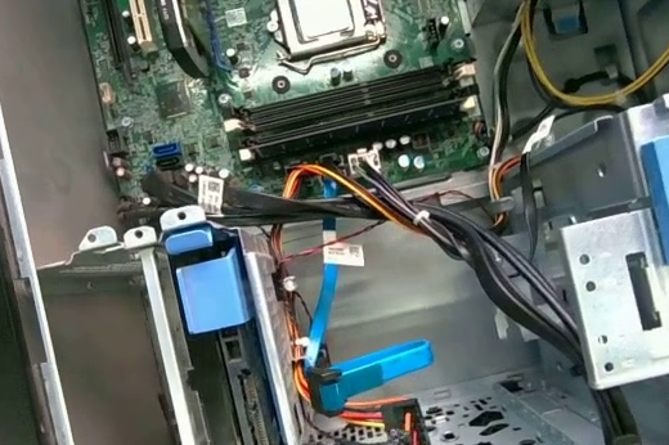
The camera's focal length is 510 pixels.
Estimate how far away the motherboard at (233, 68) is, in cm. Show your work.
Real span ~ 24.6 cm
Endpoints: (97, 75), (472, 58)
Span in the image = sqrt((472 - 97)**2 + (75 - 58)**2) = 375 px
Depth = focal length * real span / span in the image = 510 * 24.6 / 375 = 33.5 cm
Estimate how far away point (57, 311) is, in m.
0.24
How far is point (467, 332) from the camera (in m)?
0.35
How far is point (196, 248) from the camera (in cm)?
19.1
